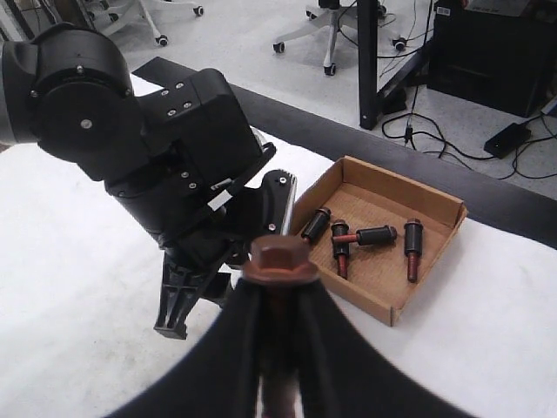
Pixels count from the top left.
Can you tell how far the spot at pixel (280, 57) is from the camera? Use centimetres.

Approximately 215.8 centimetres.

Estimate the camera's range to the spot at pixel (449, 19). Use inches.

Approximately 60.9 inches.

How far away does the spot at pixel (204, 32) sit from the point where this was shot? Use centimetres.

Approximately 246.9 centimetres.

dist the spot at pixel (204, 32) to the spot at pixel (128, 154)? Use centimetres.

Approximately 238.9 centimetres.

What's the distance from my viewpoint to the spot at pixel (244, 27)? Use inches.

Approximately 95.8 inches.

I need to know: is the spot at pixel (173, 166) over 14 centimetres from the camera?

Yes.

